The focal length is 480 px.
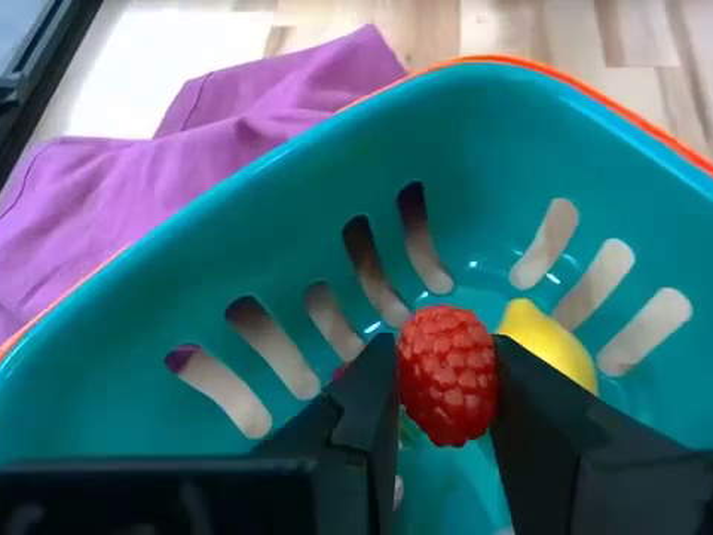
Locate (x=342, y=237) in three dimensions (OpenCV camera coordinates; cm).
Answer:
(-0.5, -1.2, 18.9)

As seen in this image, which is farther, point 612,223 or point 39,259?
point 39,259

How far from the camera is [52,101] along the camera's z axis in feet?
1.113

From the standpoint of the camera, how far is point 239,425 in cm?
21.1

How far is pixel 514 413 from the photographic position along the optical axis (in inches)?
3.18

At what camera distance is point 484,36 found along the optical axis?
31.4 cm

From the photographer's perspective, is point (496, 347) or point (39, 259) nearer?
point (496, 347)

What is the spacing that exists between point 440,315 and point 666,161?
0.100 metres

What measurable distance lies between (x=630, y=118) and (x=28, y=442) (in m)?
0.210

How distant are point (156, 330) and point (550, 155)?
0.153 m

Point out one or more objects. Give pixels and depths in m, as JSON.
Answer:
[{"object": "bumpy raspberry", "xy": [447, 373], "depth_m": 0.088}, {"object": "teal tupperware", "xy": [259, 254], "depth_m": 0.170}]

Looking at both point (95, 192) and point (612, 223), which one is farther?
point (95, 192)

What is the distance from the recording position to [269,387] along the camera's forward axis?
0.215 meters

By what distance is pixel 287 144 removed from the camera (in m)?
0.153

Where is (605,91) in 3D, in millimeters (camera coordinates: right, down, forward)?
(151, -107, 280)

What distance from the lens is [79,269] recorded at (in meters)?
0.230

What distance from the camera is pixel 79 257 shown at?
23.4 cm

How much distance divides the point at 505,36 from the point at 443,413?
299mm
